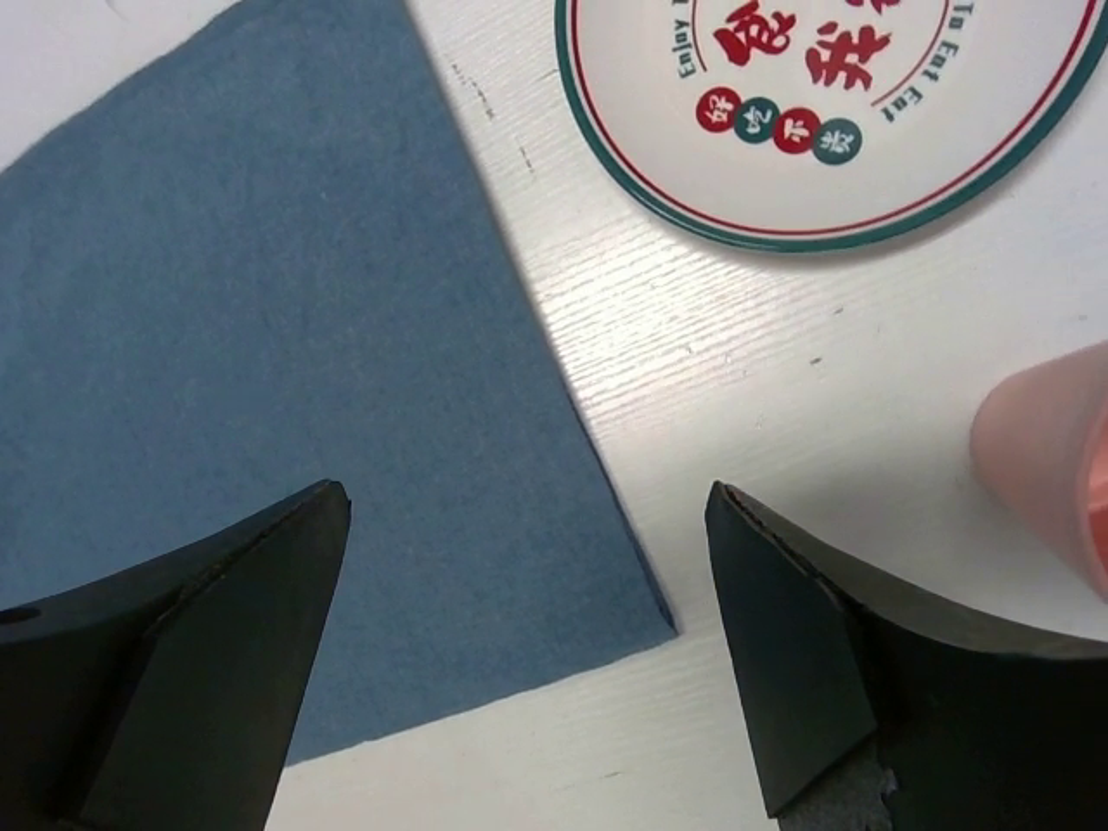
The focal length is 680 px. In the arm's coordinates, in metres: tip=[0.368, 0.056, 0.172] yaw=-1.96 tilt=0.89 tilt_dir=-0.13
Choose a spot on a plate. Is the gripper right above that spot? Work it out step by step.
Plate: at (771, 125)
Where the gripper would land: (650, 452)
Offset right in the image ≈ 0.049 m
Offset up in the image ≈ 0.136 m
Image right, in the arm's axes = (cos(yaw), sin(yaw)) = (cos(-1.96), sin(-1.96)) = (-0.379, -0.925)
Image up, in the arm's axes = (-sin(yaw), cos(yaw)) = (0.925, -0.379)
Move = offset right · image right + offset up · image up = 0.049 · (-0.379, -0.925) + 0.136 · (0.925, -0.379) = (0.107, -0.097) m
Goal = tip + move = (0.368, 0.056) + (0.107, -0.097) = (0.475, -0.041) m
Length of the move = √(0.107² + (-0.097)²) = 0.144 m
Lined up (within 0.02 m)? 0.144 ≥ 0.02, so no
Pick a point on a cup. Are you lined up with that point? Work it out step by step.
Cup: at (1041, 425)
Where the gripper would land: (650, 452)
Offset right in the image ≈ 0.125 m
Offset up in the image ≈ 0.017 m
Image right, in the arm's axes = (cos(yaw), sin(yaw)) = (cos(-1.96), sin(-1.96)) = (-0.379, -0.925)
Image up, in the arm's axes = (-sin(yaw), cos(yaw)) = (0.925, -0.379)
Move = offset right · image right + offset up · image up = 0.125 · (-0.379, -0.925) + 0.017 · (0.925, -0.379) = (-0.032, -0.122) m
Goal = tip + move = (0.368, 0.056) + (-0.032, -0.122) = (0.336, -0.066) m
Length of the move = √((-0.032)² + (-0.122)²) = 0.126 m
Lined up (within 0.02 m)? 0.126 ≥ 0.02, so no
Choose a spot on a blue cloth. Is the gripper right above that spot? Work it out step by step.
Blue cloth: at (264, 298)
Where the gripper would land: (650, 452)
Offset right in the image ≈ -0.200 m
Offset up in the image ≈ 0.074 m
Image right, in the arm's axes = (cos(yaw), sin(yaw)) = (cos(-1.96), sin(-1.96)) = (-0.379, -0.925)
Image up, in the arm's axes = (-sin(yaw), cos(yaw)) = (0.925, -0.379)
Move = offset right · image right + offset up · image up = -0.200 · (-0.379, -0.925) + 0.074 · (0.925, -0.379) = (0.144, 0.157) m
Goal = tip + move = (0.368, 0.056) + (0.144, 0.157) = (0.512, 0.213) m
Length of the move = √(0.144² + 0.157²) = 0.213 m
Lined up (within 0.02 m)? 0.213 ≥ 0.02, so no
